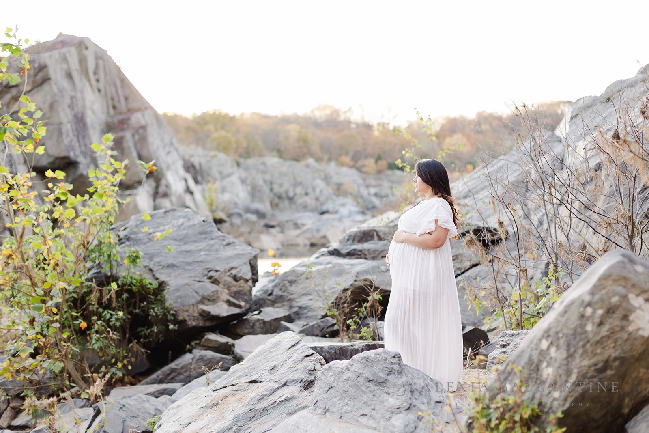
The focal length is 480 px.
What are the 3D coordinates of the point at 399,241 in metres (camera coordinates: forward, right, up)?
(3.71, 0.59, -0.19)

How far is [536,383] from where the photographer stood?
7.18ft

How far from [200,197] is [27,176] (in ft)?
82.8

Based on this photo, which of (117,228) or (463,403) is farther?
(117,228)

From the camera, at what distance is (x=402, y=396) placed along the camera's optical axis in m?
2.85

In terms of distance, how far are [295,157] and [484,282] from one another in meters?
60.2

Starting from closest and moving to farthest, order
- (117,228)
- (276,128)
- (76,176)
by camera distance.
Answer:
(117,228) → (76,176) → (276,128)

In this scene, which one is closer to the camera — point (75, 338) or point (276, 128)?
point (75, 338)

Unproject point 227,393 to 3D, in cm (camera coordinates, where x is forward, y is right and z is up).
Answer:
(369, -75, -137)

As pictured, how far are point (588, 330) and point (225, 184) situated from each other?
4533 cm

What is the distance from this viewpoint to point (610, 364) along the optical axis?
80.4 inches

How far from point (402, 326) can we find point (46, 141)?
1810 centimetres

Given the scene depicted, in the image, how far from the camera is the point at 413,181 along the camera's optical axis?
12.2ft

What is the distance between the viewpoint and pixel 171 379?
6094 mm

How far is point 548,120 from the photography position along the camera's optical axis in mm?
4773

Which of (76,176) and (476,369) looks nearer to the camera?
(476,369)

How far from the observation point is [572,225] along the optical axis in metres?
5.14

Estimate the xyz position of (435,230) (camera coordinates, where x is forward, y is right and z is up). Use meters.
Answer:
(3.48, 0.81, -0.10)

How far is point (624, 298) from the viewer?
2.04 meters

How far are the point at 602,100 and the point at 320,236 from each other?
30115mm

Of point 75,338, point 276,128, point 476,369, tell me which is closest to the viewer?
point 476,369

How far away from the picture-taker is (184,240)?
7.95m

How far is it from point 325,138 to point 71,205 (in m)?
65.7
